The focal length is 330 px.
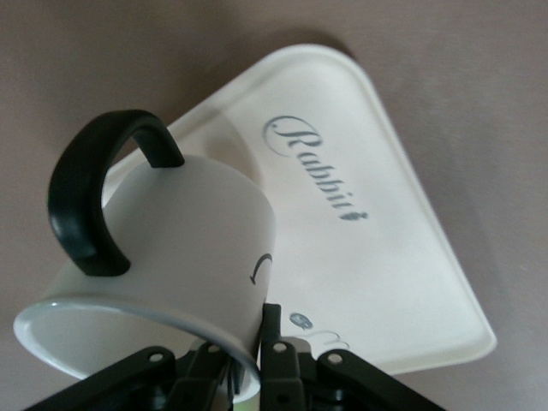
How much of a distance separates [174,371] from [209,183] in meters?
0.07

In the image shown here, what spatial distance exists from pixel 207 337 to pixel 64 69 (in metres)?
0.16

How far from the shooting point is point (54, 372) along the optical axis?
430 mm

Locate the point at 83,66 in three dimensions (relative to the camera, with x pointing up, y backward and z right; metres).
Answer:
(0.074, -0.171, -0.100)

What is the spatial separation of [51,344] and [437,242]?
0.22 meters

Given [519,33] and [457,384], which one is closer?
[519,33]

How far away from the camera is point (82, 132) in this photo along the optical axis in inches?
3.87

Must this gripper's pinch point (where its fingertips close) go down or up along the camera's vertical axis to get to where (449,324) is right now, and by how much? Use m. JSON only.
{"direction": "down", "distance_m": 0.036}

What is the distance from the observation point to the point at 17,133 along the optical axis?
0.656 ft

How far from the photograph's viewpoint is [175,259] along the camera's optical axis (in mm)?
113

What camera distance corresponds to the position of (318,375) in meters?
0.11

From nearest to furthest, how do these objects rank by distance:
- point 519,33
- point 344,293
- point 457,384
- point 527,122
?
1. point 519,33
2. point 527,122
3. point 344,293
4. point 457,384

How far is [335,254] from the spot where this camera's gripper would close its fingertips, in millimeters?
96

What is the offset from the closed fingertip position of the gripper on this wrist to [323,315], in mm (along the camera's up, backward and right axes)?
(-31, -125, 51)

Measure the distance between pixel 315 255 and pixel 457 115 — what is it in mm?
127

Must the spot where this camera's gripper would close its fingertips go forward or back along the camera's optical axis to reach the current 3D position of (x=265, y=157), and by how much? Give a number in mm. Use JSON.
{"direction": "forward", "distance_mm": 28}

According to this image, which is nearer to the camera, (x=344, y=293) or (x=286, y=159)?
(x=286, y=159)

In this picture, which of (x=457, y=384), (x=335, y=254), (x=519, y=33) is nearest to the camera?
(x=519, y=33)

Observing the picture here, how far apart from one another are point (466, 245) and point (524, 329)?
122mm

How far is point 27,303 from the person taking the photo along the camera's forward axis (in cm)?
32.5

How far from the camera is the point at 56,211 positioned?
8.9 cm

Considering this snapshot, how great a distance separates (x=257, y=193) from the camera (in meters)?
0.16

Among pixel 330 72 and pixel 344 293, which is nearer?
pixel 330 72

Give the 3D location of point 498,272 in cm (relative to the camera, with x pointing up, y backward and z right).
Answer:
(-4.6, -23.7, 16.0)

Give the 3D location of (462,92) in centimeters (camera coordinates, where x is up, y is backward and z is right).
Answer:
(5.7, -16.1, 9.1)

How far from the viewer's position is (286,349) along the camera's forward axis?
117 mm

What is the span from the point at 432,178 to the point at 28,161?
0.25 meters
